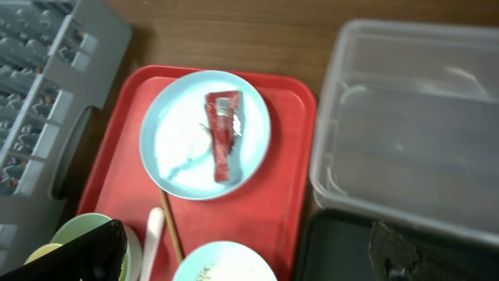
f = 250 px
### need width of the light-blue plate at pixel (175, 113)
about 186 mm

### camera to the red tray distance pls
about 321 mm

